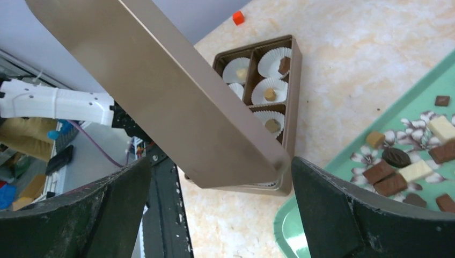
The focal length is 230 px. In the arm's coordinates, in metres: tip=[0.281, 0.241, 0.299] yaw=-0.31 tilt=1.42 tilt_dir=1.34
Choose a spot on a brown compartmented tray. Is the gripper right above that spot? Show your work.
Brown compartmented tray: pixel (253, 51)
Where the gripper would land: (307, 224)
Offset right in the picture ≈ -0.046 m
Offset up in the picture ≈ 0.363 m
Picture right, in the arm's axes = (cos(yaw), sin(yaw)) = (cos(-0.31), sin(-0.31)) = (0.952, -0.305)
Picture up, in the arm's axes = (-sin(yaw), cos(yaw)) = (0.305, 0.952)
Move = offset right × picture right + offset up × picture up = -0.046 × (0.952, -0.305) + 0.363 × (0.305, 0.952) = (0.067, 0.360) m
Goal = tip + move = (0.281, 0.241) + (0.067, 0.360) = (0.348, 0.601) m
Length of the move = √(0.067² + 0.360²) = 0.366 m
Lined up (within 0.02 m)? 0.366 ≥ 0.02, so no
